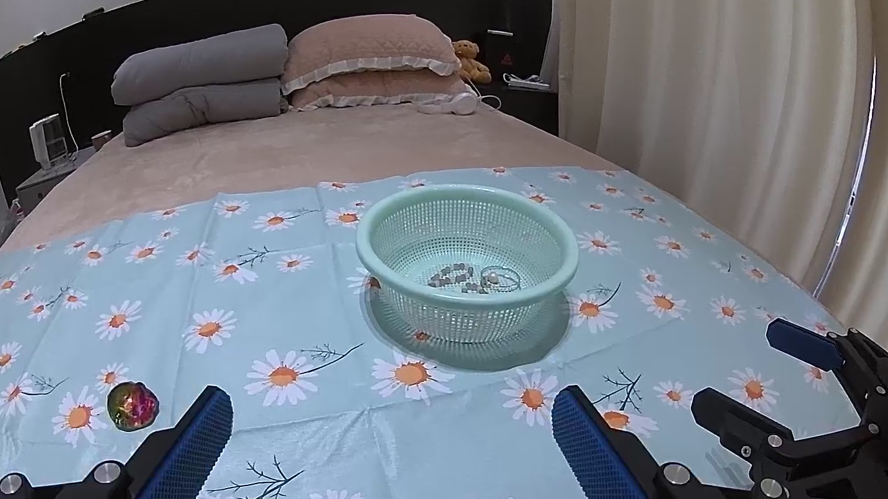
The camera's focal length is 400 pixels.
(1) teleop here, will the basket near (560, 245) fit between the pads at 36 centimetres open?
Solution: yes
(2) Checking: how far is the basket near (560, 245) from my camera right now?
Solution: about 35.9 centimetres
